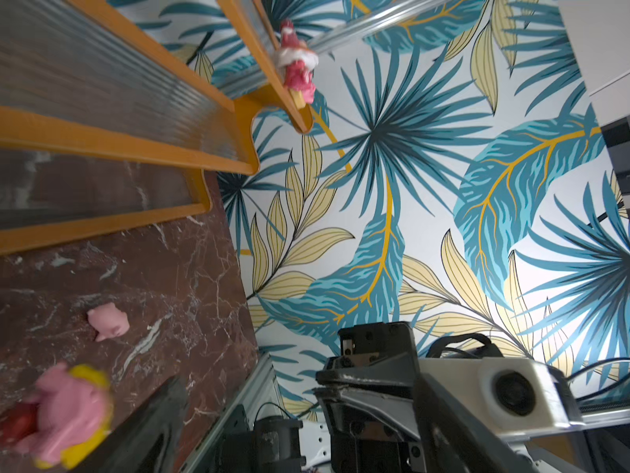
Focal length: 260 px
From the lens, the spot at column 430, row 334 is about 0.721 metres away.
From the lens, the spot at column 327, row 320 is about 0.758 metres away.
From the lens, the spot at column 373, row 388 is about 0.168 metres away.
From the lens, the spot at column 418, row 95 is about 0.714 metres away.
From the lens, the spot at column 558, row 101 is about 0.665 metres away.
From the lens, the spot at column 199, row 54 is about 0.637 metres away.
